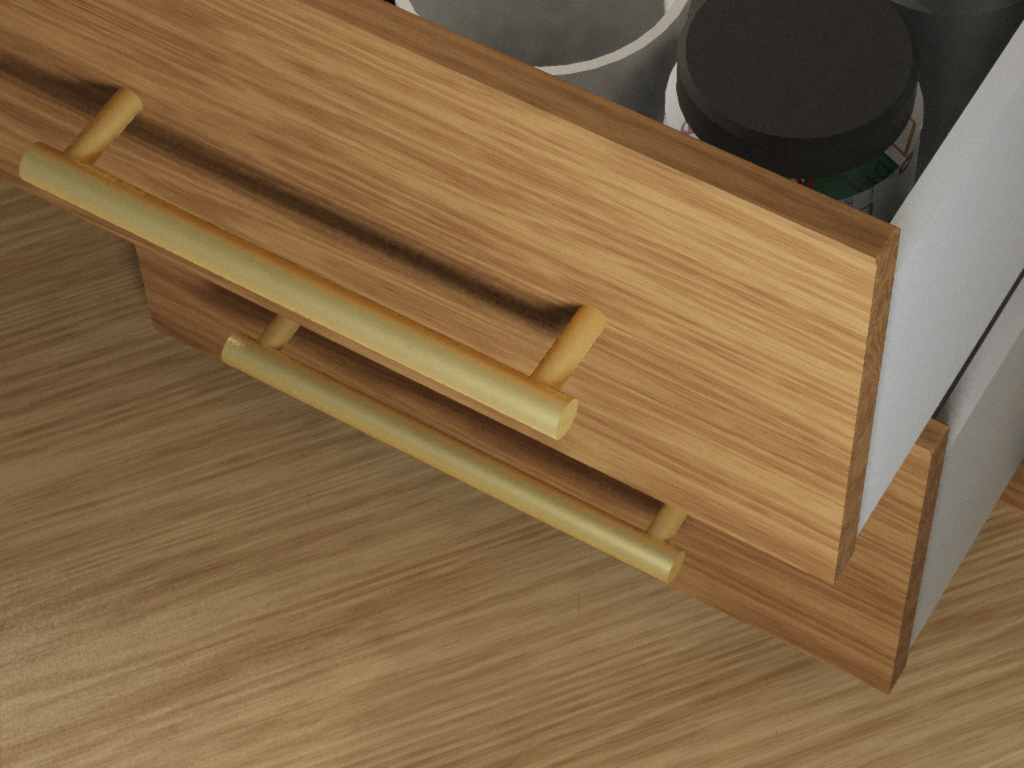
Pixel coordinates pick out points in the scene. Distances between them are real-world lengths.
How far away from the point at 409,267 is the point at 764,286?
11.8cm

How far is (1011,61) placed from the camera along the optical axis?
690 millimetres

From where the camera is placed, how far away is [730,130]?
68.1 centimetres

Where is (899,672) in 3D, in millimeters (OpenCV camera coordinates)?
(123, 92, 899)

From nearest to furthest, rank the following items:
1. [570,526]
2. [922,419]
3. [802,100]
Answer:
[802,100] → [922,419] → [570,526]

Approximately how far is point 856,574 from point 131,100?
0.268 m

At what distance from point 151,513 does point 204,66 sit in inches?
11.18

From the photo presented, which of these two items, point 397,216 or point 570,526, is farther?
point 570,526

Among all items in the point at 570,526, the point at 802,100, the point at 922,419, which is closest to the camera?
the point at 802,100

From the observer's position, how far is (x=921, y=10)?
0.738 m

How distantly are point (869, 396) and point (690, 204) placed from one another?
0.231 feet

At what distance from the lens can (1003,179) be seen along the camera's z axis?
71.8cm

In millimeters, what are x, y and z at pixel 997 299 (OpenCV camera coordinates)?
(135, -23, 783)

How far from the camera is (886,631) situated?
0.870 m

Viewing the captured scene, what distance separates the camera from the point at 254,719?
920 millimetres

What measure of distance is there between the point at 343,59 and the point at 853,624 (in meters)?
0.291

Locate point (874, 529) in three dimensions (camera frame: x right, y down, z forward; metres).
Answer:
(0.106, 0.043, 0.829)

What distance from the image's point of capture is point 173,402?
39.02 inches

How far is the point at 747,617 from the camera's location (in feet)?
2.990

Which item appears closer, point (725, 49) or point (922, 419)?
point (725, 49)

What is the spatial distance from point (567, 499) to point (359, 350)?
0.103 m

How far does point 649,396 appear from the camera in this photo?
717 mm

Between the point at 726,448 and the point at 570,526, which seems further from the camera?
the point at 570,526
